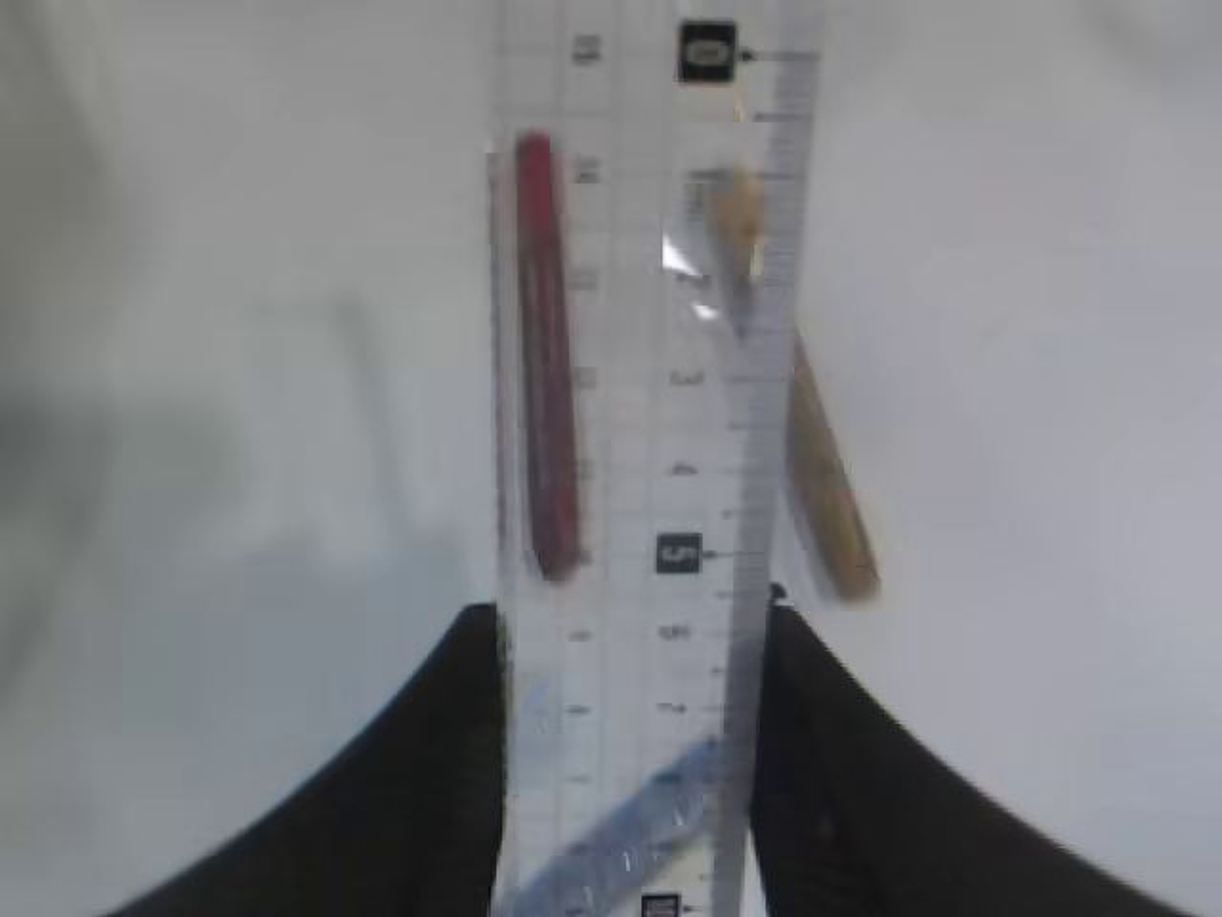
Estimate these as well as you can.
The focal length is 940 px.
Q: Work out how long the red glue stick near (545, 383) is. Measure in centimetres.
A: 5.1 centimetres
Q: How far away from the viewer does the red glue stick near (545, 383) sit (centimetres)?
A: 10.4 centimetres
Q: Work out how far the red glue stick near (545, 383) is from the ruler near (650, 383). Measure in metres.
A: 0.012 metres
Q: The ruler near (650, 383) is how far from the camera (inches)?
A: 4.0 inches
